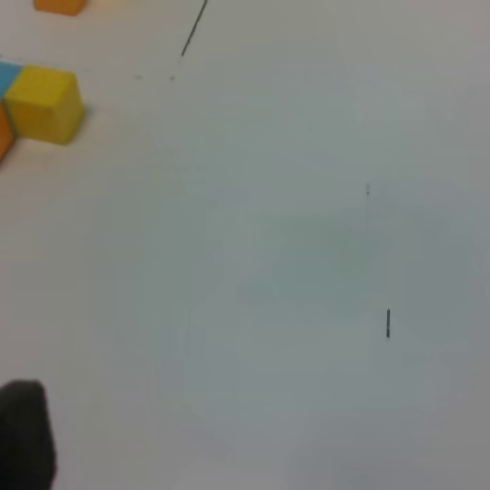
Fingertips to the yellow cube seen at 43,97, what's the distance?
A) 28.0 inches
B) 16.7 inches
Answer: B)
